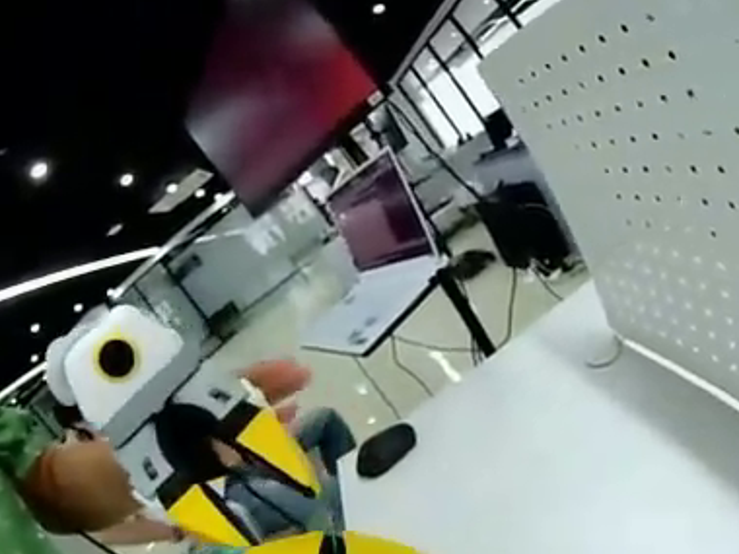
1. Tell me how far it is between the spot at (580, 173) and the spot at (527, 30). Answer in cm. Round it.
approx 15 cm
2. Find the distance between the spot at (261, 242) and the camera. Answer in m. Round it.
I'd say 5.38 m.
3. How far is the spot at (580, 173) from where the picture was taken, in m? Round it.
Depth: 0.36 m.
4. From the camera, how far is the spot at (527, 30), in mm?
Estimated at 282 mm.
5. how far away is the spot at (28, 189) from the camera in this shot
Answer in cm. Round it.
It's roughly 254 cm from the lens.
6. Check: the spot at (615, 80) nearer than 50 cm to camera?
yes
